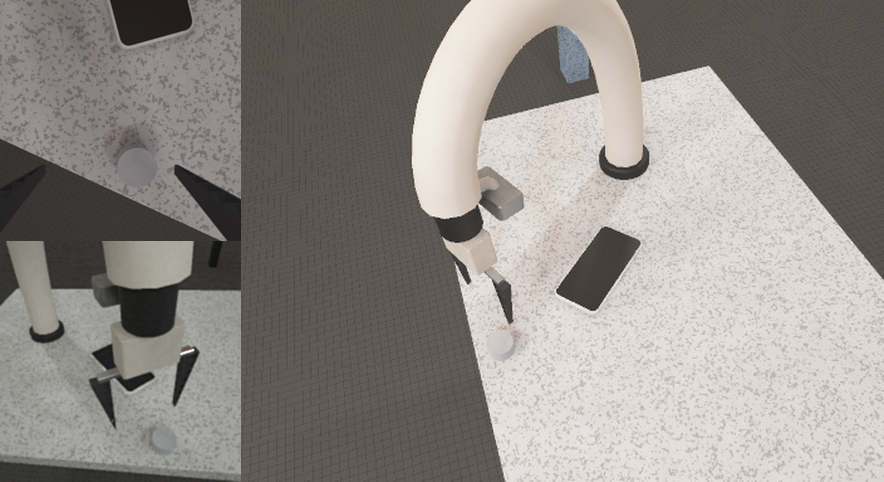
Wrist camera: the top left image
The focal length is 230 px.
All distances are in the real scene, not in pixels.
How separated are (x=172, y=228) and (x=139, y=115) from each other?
3.123ft

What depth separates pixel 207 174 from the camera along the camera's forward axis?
0.249 metres

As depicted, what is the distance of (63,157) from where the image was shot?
0.235 metres

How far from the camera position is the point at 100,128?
23.6cm

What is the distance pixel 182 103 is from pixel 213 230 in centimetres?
13.9

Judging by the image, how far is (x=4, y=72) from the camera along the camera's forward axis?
0.223 metres

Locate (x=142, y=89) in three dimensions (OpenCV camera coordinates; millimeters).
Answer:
(21, -32, 236)

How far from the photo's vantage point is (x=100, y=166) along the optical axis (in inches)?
9.41

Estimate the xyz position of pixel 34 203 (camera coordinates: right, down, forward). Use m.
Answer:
(-0.369, 0.359, 0.975)

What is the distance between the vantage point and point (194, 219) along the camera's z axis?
252mm

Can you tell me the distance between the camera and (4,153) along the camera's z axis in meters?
0.947

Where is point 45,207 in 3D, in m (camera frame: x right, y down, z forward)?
(-0.323, 0.374, 0.981)

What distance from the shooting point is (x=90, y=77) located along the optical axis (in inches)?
9.08

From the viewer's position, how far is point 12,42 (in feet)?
0.726
